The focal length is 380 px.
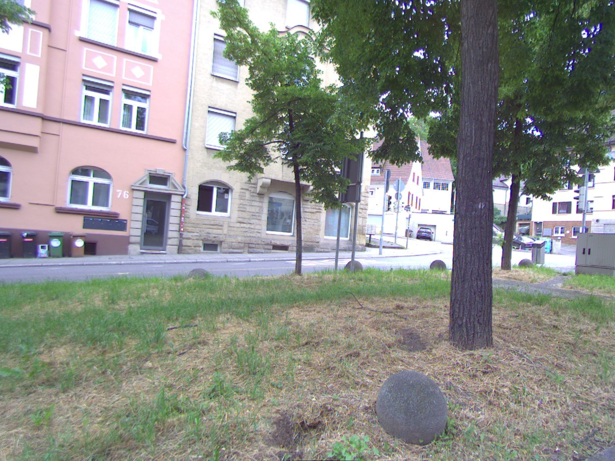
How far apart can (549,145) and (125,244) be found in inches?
610

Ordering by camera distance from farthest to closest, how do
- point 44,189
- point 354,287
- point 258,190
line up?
point 258,190 → point 44,189 → point 354,287

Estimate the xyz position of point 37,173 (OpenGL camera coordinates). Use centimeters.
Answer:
(-1013, 204, -1474)

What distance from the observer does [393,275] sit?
892cm

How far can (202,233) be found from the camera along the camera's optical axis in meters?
17.5

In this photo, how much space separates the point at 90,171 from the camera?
15.8 metres

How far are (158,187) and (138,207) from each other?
1159 millimetres

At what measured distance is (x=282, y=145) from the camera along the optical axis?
8023mm

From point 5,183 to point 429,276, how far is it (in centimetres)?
1572

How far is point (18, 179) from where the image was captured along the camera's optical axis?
14489mm

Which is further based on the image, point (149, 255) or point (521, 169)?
point (149, 255)

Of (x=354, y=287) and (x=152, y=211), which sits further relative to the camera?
(x=152, y=211)

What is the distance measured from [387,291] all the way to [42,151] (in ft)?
48.0

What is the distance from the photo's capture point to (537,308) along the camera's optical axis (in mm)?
5682

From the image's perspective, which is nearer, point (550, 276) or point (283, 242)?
point (550, 276)

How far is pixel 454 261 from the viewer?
156 inches

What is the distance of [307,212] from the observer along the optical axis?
19.9 metres

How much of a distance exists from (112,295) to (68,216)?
11.6m

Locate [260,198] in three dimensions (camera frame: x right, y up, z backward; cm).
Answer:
(-227, 154, -1871)

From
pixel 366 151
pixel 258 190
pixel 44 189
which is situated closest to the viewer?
pixel 366 151

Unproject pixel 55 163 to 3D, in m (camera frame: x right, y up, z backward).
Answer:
(-9.61, 2.45, -14.98)

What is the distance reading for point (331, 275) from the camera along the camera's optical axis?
26.3 feet

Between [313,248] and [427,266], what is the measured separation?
987cm
